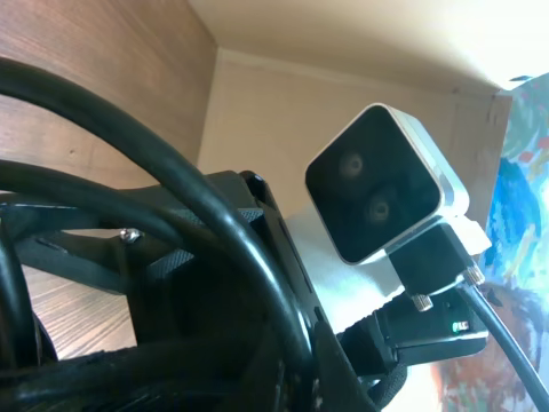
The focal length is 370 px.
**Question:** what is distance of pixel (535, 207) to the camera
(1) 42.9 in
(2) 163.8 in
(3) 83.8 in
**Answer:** (3) 83.8 in

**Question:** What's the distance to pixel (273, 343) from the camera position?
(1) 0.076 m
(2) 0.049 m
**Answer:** (1) 0.076 m

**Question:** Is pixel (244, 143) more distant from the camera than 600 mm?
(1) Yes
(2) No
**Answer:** (1) Yes

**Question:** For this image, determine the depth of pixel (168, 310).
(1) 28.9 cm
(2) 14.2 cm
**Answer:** (2) 14.2 cm

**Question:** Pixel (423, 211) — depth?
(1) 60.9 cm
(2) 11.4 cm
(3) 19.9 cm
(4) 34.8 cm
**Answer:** (2) 11.4 cm

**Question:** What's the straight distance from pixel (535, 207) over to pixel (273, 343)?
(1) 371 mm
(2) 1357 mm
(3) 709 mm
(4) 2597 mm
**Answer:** (4) 2597 mm

